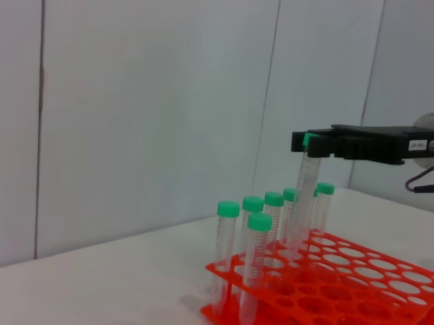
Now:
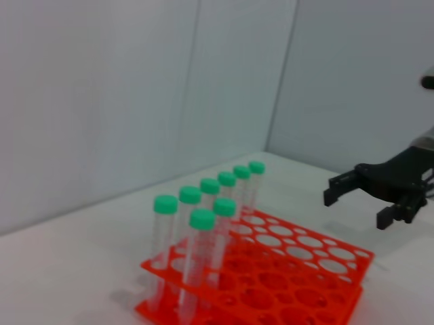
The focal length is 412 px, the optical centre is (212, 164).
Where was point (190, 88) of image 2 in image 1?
[267, 121]
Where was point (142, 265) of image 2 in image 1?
[206, 267]
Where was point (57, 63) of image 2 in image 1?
[146, 95]
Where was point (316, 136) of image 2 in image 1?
[404, 173]
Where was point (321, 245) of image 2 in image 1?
[394, 268]
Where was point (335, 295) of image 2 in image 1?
[402, 312]
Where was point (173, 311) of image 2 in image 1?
[235, 315]
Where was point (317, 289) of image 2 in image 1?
[382, 304]
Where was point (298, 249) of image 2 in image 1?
[368, 270]
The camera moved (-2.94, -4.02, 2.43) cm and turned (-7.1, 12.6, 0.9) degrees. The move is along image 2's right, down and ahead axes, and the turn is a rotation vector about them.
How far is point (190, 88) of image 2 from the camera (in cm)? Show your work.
Match in image 1: (267, 121)
Lens distortion: small
Without the rotation = (267, 121) rotated by (7.1, -12.6, -0.9) degrees = (175, 68)
Shift in y = 68 - 88 = -20 px
Pixels from centre = 68 - 164 = -96 px
Depth = (focal length * move down - pixels from centre * move ahead) / shift = (412 * (-4.02) - (-96) * 2.43) / (-20) = (-1656.24 - (-233.28)) / (-20) = -1422.96 / (-20) = 71.1 cm
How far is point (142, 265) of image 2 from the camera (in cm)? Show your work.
Match in image 1: (206, 267)
Lens distortion: small
Without the rotation = (206, 267) rotated by (7.1, -12.6, -0.9) degrees = (116, 217)
Shift in y = 217 - 265 = -48 px
Pixels from centre = 217 - 164 = 53 px
Depth = (focal length * move down - pixels from centre * move ahead) / shift = (412 * (-4.02) - 53 * 2.43) / (-48) = (-1656.24 - 128.79) / (-48) = -1785.03 / (-48) = 37.2 cm
